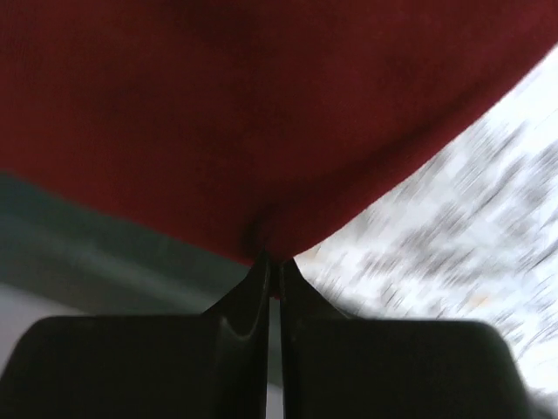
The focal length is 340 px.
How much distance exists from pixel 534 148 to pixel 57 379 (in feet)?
0.48

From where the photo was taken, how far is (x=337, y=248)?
16.2 centimetres

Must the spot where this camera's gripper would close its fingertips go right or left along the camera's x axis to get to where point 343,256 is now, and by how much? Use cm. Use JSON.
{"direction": "right", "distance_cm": 3.2}

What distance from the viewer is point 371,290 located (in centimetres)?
18.1

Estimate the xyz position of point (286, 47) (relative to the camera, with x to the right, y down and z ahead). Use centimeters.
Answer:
(0.2, -5.1, 10.4)

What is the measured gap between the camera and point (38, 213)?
0.16 m

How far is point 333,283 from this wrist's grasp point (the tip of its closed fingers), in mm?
46

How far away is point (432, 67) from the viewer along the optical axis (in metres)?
0.10

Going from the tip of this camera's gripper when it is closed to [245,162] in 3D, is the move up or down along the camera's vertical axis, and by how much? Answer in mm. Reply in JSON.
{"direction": "up", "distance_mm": 38}

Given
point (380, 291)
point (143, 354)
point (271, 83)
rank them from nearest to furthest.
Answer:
point (143, 354), point (271, 83), point (380, 291)

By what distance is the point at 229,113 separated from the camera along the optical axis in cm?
12.0

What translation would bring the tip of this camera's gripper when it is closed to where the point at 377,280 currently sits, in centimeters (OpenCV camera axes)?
(5.2, 1.5, 2.6)

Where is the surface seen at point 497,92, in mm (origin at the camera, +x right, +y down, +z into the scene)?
(68, -38, 106)

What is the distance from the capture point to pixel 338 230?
14.3cm

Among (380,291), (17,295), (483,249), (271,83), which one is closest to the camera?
(271,83)

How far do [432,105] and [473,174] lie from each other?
0.116 ft

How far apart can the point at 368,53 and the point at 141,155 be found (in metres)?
0.09

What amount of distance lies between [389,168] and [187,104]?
0.08 metres

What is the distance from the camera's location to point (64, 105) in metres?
0.12

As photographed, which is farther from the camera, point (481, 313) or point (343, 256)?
point (481, 313)

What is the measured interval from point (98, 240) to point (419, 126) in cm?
15.7

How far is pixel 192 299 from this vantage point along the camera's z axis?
200 mm

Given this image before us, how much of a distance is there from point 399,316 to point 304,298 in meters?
0.13

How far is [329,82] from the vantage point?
11.0cm

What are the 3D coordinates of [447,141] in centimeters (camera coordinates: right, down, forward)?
(5.8, -2.5, 11.8)

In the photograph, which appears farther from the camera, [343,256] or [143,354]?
[343,256]

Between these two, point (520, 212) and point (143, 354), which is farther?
point (520, 212)
